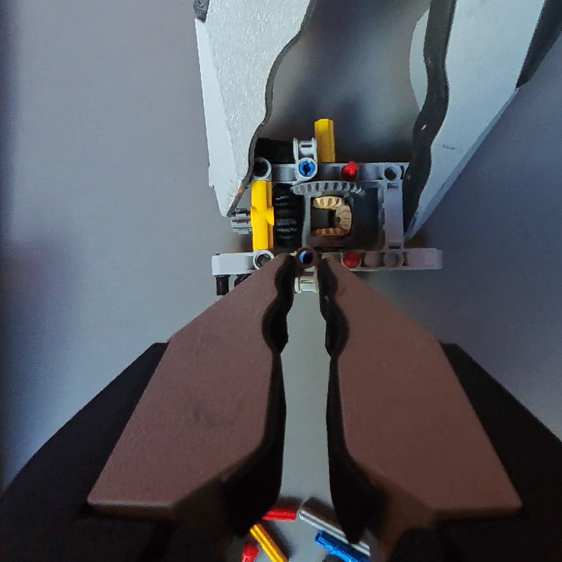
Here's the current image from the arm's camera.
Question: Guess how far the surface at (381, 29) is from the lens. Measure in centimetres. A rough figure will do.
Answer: about 19 centimetres

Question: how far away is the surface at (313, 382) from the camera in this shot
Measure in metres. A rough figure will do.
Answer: about 0.17 metres

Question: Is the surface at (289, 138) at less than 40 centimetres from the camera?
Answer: yes

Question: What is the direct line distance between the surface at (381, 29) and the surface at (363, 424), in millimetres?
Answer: about 176 millimetres

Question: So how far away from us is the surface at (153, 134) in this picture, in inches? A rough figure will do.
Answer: about 7 inches

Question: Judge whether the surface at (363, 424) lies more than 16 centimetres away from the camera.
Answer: no

